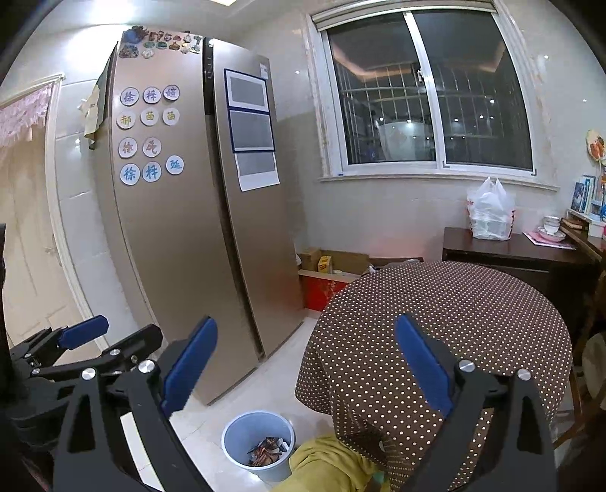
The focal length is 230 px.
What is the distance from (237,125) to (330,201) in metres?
0.85

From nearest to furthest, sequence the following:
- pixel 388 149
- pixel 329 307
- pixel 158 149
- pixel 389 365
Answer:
1. pixel 389 365
2. pixel 329 307
3. pixel 158 149
4. pixel 388 149

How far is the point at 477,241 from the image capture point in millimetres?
907

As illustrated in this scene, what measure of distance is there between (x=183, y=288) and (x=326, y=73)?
1.64 meters

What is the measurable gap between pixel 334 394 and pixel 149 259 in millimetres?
730

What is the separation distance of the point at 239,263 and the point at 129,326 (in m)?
0.96

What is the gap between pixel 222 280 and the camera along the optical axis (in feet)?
3.19

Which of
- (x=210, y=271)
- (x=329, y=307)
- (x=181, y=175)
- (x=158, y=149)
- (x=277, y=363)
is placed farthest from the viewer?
(x=277, y=363)

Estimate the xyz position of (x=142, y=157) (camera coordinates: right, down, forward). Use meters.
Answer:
(-0.556, -0.330, 0.608)

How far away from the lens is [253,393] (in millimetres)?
1014

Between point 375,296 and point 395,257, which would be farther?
point 395,257

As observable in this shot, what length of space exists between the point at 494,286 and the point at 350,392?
45.2cm

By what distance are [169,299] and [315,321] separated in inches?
40.83

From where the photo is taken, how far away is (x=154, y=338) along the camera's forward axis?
0.413 ft

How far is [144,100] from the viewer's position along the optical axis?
0.55 meters

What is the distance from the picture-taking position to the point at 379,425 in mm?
218

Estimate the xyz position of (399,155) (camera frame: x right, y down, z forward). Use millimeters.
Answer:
(628, -649, 1363)

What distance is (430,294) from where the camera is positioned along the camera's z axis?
0.47 m

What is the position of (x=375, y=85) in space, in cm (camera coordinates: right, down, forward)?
(48.9, -115.6, 124.4)

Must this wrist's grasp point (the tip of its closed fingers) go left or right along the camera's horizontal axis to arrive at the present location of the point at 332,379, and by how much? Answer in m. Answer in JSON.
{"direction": "right", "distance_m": 0.039}

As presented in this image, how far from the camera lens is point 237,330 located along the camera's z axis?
1.06 meters

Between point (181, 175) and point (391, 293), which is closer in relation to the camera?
point (391, 293)

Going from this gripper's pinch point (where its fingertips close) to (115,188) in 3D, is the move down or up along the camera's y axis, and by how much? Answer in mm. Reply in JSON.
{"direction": "up", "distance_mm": 247}

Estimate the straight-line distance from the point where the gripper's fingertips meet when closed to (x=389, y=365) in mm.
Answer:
260

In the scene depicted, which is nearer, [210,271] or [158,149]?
[158,149]

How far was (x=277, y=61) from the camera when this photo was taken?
137.3 centimetres

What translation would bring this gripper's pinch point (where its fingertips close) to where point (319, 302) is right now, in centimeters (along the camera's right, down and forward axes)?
(10.7, 31.6, 150.9)
